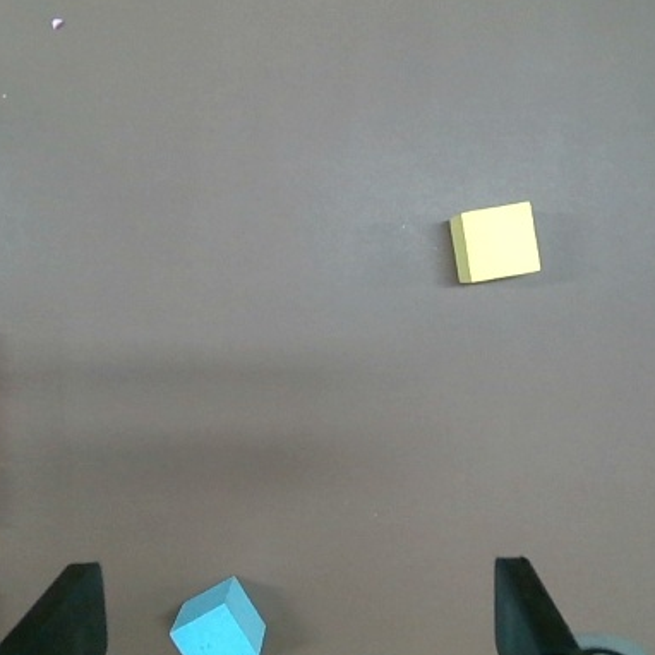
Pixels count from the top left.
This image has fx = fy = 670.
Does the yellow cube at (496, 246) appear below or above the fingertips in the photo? In the photo, the yellow cube at (496, 246) is above the fingertips.
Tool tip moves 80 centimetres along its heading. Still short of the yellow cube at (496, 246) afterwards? no
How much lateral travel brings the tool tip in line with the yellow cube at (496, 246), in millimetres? About 139 millimetres to the right, I think.
